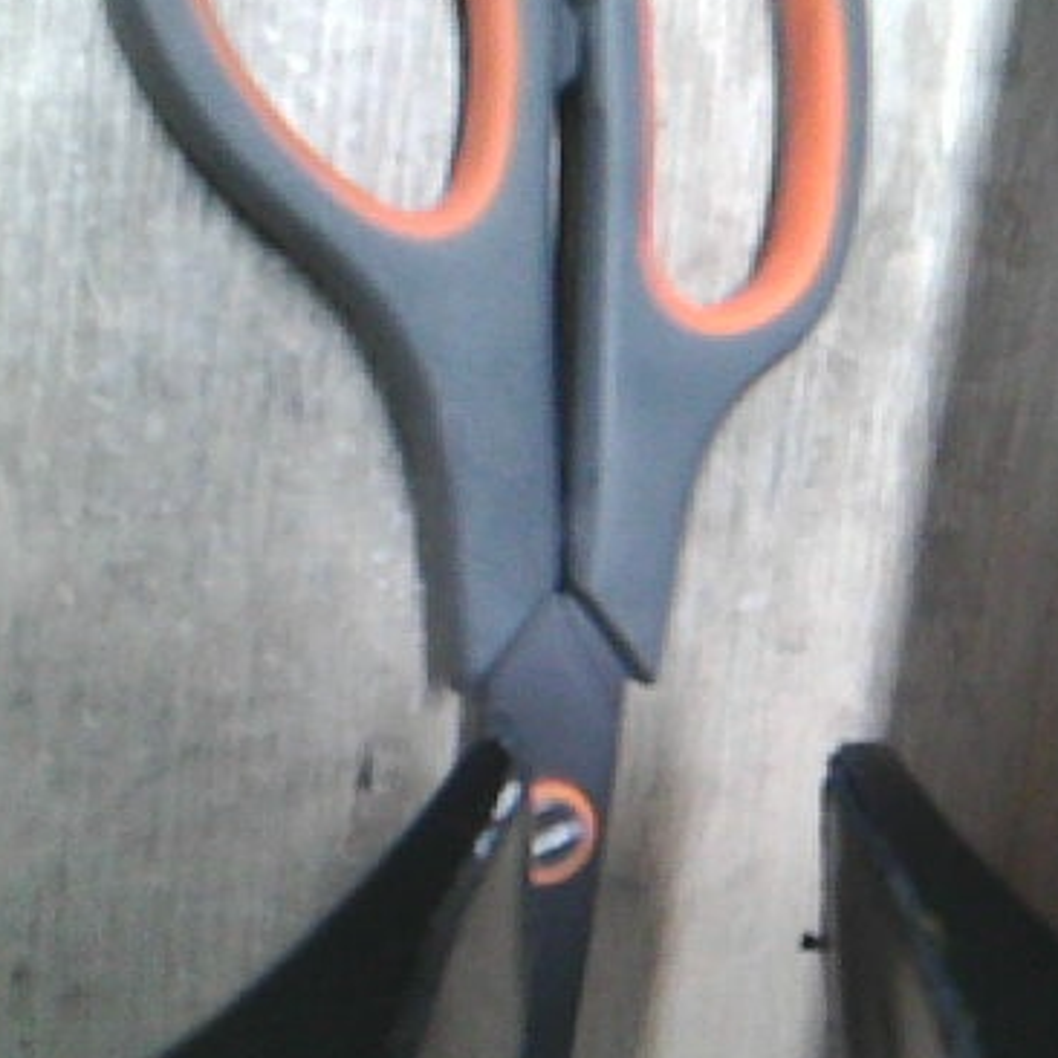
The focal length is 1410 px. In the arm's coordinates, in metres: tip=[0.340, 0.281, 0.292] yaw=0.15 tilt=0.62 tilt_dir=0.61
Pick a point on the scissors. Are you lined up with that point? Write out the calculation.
Scissors: pixel (559, 385)
Where the gripper would land if lowered straight down: (485, 718)
Gap right in the image ~ 0.009 m
Gap up in the image ~ 0.036 m
Image right, in the arm's axes = (cos(yaw), sin(yaw)) = (cos(0.15), sin(0.15)) = (0.989, 0.149)
Image up, in the arm's axes = (-sin(yaw), cos(yaw)) = (-0.149, 0.989)
Move = gap right * image right + gap up * image up = 0.009 * (0.989, 0.149) + 0.036 * (-0.149, 0.989) = (0.004, 0.037) m
Goal = tip + move = (0.340, 0.281) + (0.004, 0.037) = (0.344, 0.318) m
Distance to move = sqrt(0.004**2 + 0.037**2) = 0.037 m
Lined up (within 0.02 m)? 0.037 >= 0.02, so no
